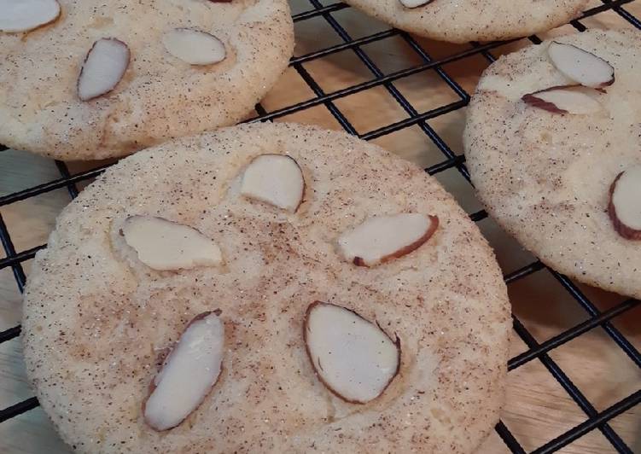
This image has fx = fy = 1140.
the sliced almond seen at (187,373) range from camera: 15.4 cm
